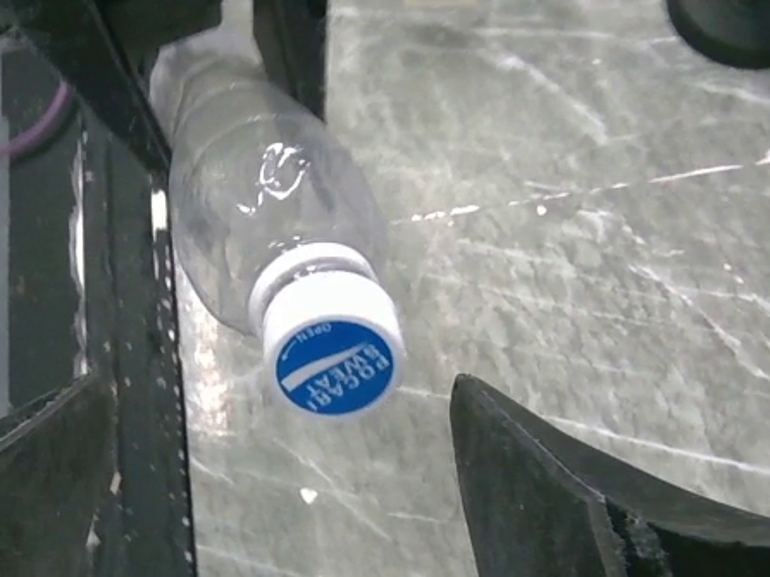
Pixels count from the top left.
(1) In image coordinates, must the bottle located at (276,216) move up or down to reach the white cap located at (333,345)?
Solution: down
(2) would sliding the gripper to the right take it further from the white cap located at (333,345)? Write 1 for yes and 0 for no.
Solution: 0
